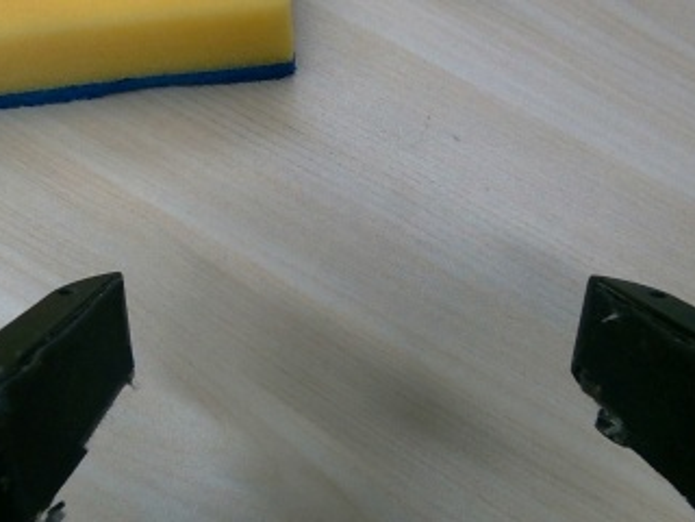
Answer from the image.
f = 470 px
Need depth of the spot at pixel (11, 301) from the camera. 13.1 centimeters.
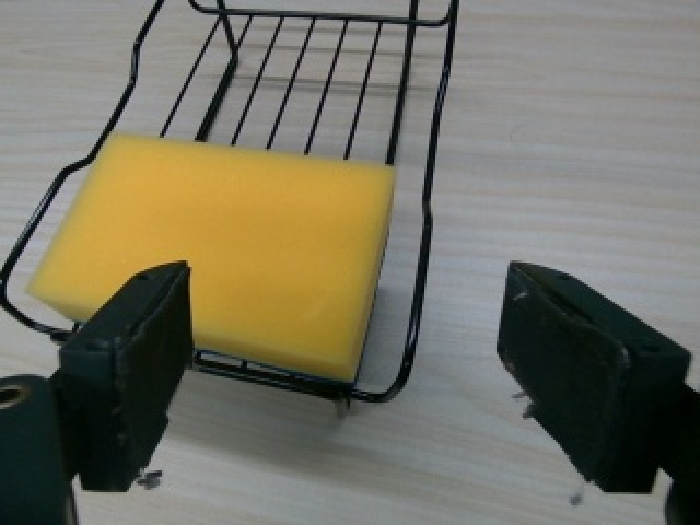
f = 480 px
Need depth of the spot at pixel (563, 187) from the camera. 23.9 centimeters.
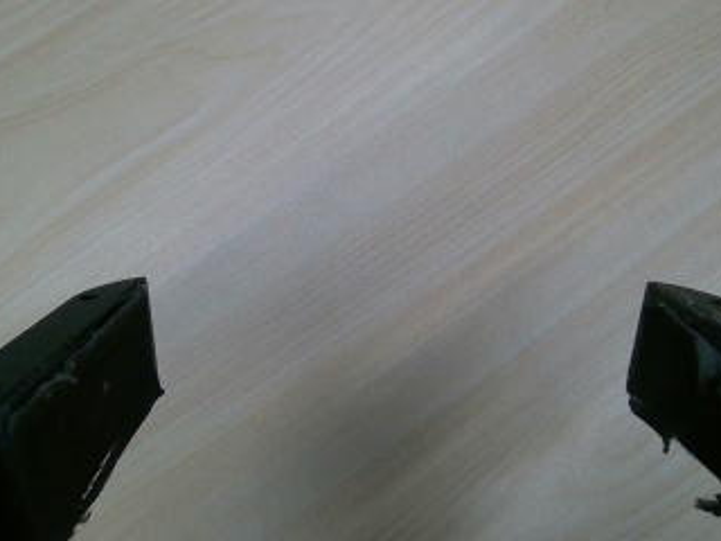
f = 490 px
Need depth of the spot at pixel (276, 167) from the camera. 15.4 centimeters.
